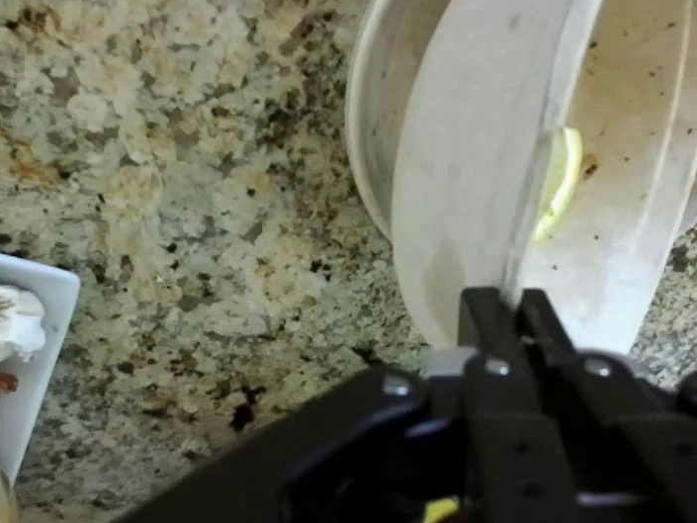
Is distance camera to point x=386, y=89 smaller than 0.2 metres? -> No
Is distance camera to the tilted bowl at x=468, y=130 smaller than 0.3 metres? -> Yes
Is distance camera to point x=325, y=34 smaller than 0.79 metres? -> Yes
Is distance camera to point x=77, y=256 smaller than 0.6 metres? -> Yes
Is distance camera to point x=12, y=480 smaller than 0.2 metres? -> No
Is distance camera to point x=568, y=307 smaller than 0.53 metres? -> Yes
